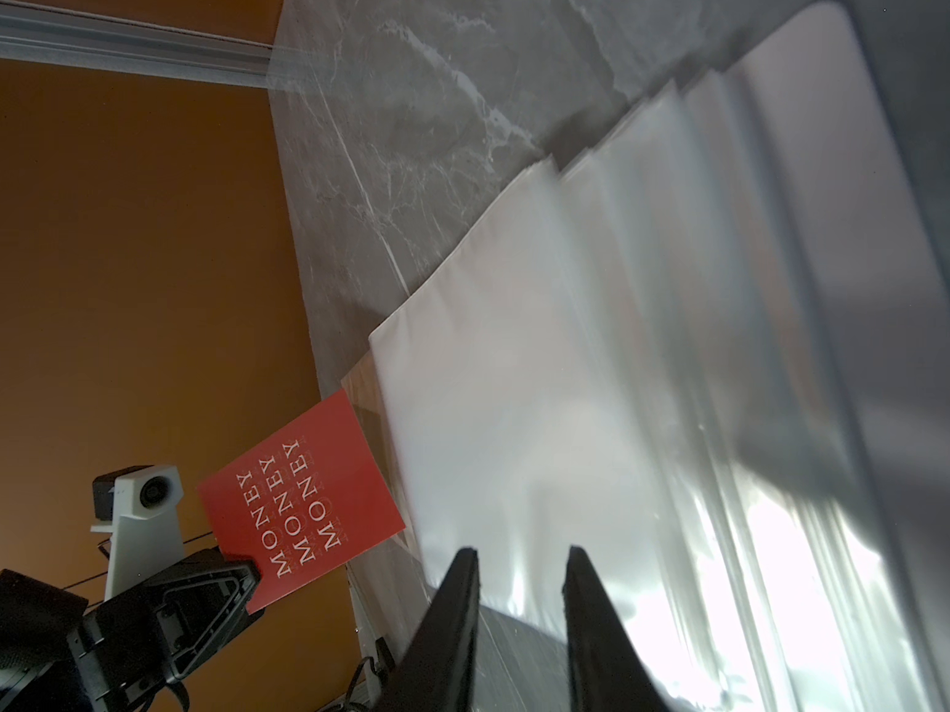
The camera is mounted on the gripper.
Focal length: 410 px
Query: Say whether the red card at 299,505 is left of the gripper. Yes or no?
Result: yes
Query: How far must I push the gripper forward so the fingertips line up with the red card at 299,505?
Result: 13.7 centimetres
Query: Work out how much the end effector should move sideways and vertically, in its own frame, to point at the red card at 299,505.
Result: left 14.9 centimetres; down 13.3 centimetres
